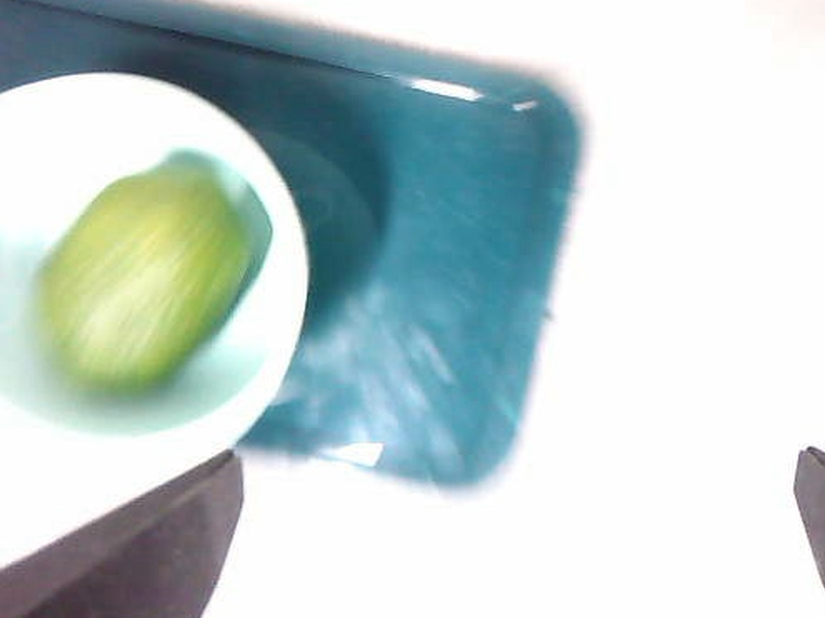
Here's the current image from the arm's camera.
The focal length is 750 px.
Reaching the dark teal rectangular tray at (425, 162) means the fingers travel 3.4cm to the left, 1.8cm up and 16.6cm forward.
